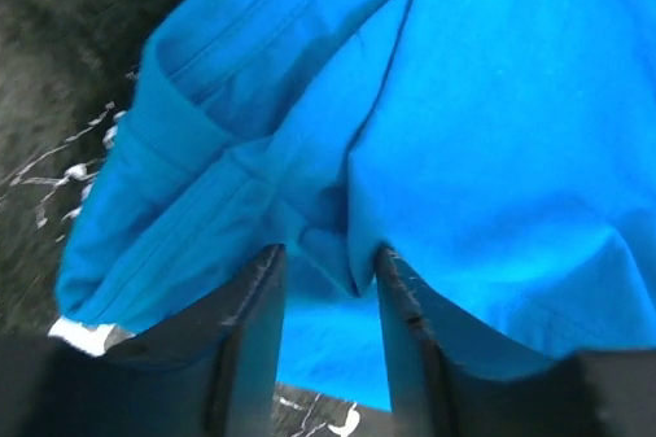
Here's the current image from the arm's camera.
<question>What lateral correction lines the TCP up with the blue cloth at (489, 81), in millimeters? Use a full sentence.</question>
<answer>I need to move sideways to line up with the blue cloth at (489, 81), and the move is 52 millimeters right.</answer>
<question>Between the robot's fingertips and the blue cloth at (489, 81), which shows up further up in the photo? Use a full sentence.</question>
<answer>In the photo, the blue cloth at (489, 81) appears further up.</answer>
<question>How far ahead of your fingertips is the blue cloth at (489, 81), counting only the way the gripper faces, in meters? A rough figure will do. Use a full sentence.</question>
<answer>Along the tool axis, the blue cloth at (489, 81) sits beyond the tool tip by 0.06 meters.</answer>
